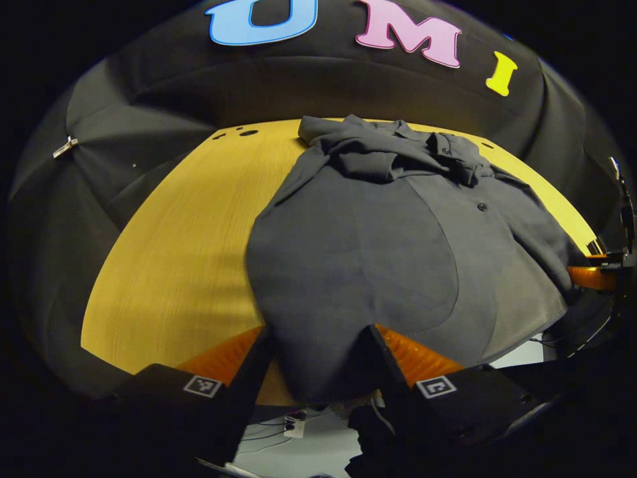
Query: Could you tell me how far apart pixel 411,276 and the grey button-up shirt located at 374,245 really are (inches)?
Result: Roughly 2.0 inches in a straight line.
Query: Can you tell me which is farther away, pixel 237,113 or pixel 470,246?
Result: Farther: pixel 237,113
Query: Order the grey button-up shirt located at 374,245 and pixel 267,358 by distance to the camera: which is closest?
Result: Going with pixel 267,358.
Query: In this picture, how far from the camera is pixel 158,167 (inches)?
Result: I'd say 21.1 inches.
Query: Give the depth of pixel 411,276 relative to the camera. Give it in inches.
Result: It's 6.8 inches away.
